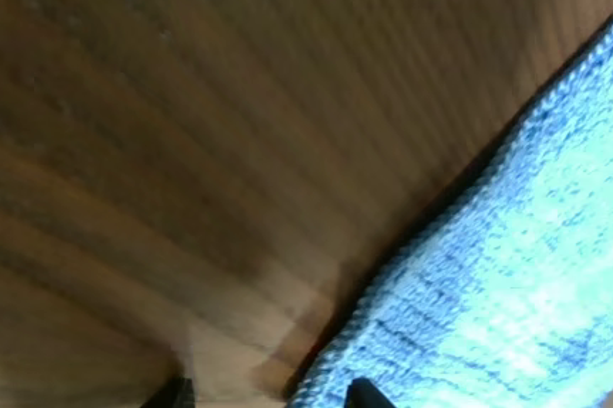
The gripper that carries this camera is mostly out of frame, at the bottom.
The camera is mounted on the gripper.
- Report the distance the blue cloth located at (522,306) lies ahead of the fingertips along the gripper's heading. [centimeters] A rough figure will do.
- Approx. 6 centimeters.
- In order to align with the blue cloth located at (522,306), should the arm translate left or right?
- Right.
